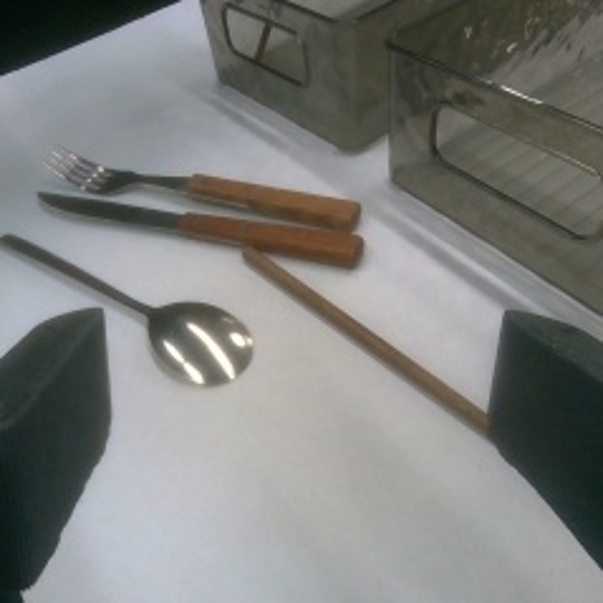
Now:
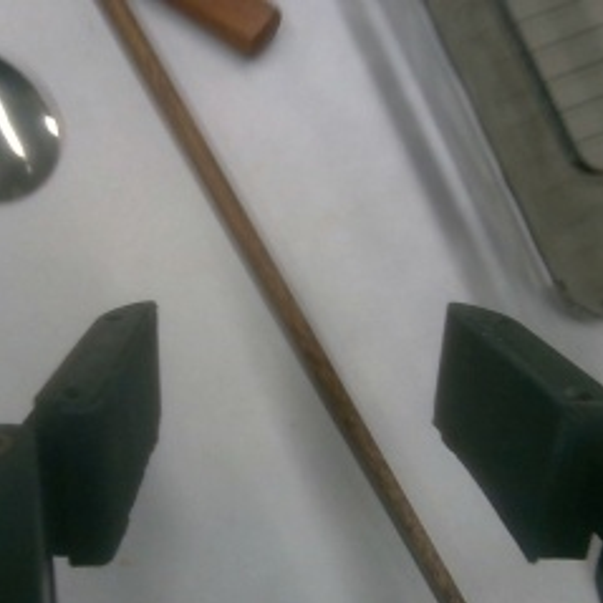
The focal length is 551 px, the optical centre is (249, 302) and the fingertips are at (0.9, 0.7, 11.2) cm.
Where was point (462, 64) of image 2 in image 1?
[484, 234]
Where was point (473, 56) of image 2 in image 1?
[488, 229]
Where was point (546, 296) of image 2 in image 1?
out of view
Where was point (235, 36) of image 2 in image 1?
[341, 256]
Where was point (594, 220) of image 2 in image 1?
out of view
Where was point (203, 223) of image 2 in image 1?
[359, 359]
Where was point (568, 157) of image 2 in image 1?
[568, 237]
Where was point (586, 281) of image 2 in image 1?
out of view
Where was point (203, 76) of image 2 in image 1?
[328, 284]
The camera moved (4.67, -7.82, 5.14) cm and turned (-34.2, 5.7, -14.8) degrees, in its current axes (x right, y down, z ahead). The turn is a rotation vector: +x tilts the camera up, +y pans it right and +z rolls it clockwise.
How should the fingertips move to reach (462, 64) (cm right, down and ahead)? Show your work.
In image 1: (484, 234)
Lens distortion: small
Corrected for the turn = (484, 234) rotated by (34.2, -5.7, 14.8) degrees = (532, -81)
Parallax in y = -81 - 64 = -145 px
Pixels from centre = -81 - 302 = -383 px
Depth = (focal length * move down - pixels from centre * move ahead) / parallax = (551 * (-7.82) - (-383) * 5.14) / (-145) = (-4308.82 - (-1968.62)) / (-145) = -2340.2 / (-145) = 16.1 cm
Right of the camera = (x - centre x) * depth / focal length = (462 - 249) * 16.1 / 551 = 6.2 cm
Down from the camera = (y - centre y) * depth / focal length = (64 - 302) * 16.1 / 551 = -7.0 cm
From the fingertips = (right, down, depth) - fingertips = (6.2, -7.0, 16.1) - (0.9, 0.7, 11.2) = (5.3, -7.7, 4.9) cm
Between the fingers? no
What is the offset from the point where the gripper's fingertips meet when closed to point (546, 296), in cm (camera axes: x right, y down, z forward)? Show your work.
In image 1: out of view, so can't triangulate
Estimated depth ~ 15.7 cm
Right of the camera = (x - centre x) * depth / focal length = (546 - 249) * 15.7 / 551 = 8.5 cm
Down from the camera = (y - centre y) * depth / focal length = (296 - 302) * 15.7 / 551 = -0.2 cm
From the fingertips = (right, down, depth) - fingertips = (8.5, -0.2, 15.7) - (0.9, 0.7, 11.2) = (7.6, -0.9, 4.5) cm
Between the fingers? no
